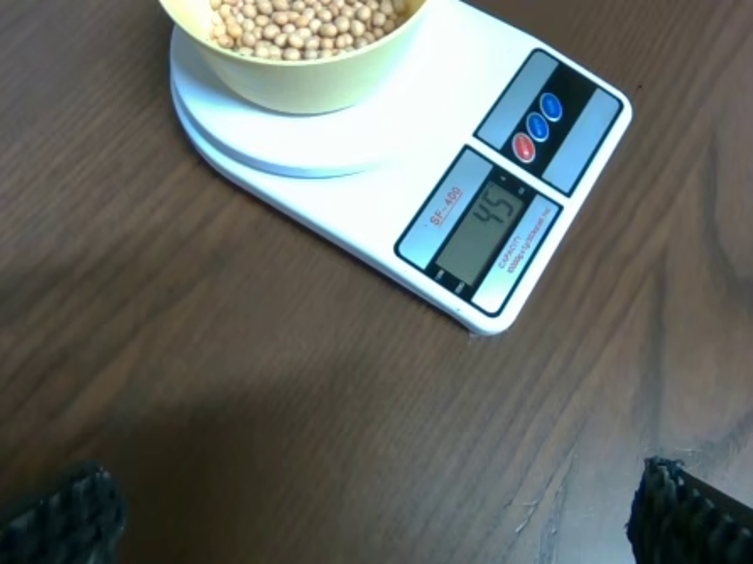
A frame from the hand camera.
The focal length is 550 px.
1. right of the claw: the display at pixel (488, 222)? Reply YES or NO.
YES
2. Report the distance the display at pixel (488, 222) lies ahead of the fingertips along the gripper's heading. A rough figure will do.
around 17 cm
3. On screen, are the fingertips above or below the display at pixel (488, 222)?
below
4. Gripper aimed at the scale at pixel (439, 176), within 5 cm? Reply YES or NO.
YES
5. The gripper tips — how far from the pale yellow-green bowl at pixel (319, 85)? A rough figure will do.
around 17 cm
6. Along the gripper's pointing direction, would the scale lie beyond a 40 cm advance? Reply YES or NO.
NO
